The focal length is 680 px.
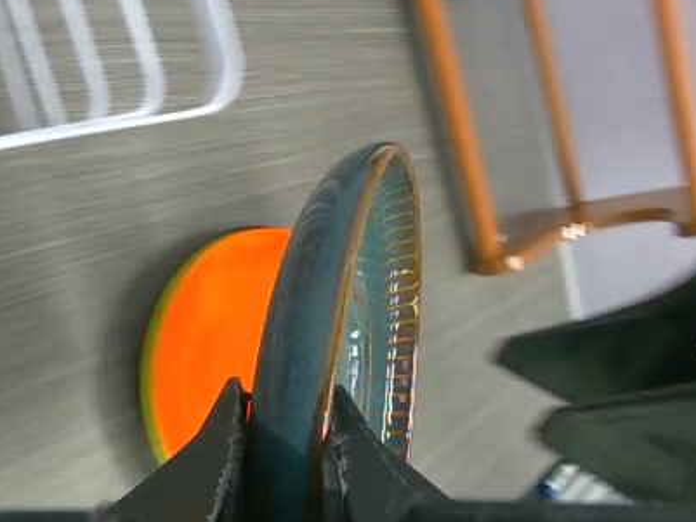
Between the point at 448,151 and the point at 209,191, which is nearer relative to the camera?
the point at 209,191

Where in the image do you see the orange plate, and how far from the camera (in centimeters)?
(207, 332), 32.0 centimeters

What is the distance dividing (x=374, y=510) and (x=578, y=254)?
0.699m

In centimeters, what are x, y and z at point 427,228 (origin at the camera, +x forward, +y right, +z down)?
(49.6, 5.6, -2.3)

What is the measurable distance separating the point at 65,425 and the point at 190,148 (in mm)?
149

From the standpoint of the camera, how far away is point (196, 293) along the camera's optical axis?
1.019 feet

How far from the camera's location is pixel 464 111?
1.646 feet

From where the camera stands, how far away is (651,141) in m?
0.643

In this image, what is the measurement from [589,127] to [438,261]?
0.858ft

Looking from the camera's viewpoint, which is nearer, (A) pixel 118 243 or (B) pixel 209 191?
(A) pixel 118 243

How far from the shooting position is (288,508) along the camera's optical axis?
0.097 metres

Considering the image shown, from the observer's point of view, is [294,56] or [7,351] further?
[294,56]

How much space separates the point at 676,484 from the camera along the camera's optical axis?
0.745ft

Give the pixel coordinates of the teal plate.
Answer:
[346, 280]

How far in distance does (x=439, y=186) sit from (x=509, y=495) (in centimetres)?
25.2

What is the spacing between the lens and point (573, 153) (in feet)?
2.091

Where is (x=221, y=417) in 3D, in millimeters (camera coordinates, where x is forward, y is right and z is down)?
(113, -21, 26)

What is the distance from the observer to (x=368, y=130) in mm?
458

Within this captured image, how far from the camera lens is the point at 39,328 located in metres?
0.276
